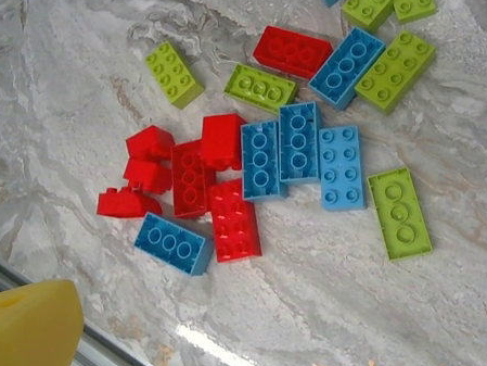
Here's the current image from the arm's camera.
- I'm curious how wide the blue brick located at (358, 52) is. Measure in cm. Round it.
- 3 cm
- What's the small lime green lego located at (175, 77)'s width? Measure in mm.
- 32 mm
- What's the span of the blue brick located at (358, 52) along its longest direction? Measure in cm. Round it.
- 7 cm
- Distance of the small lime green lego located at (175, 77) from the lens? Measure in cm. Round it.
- 41 cm
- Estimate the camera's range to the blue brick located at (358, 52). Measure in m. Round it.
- 0.36 m
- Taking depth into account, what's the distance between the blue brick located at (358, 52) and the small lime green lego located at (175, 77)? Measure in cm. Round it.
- 17 cm
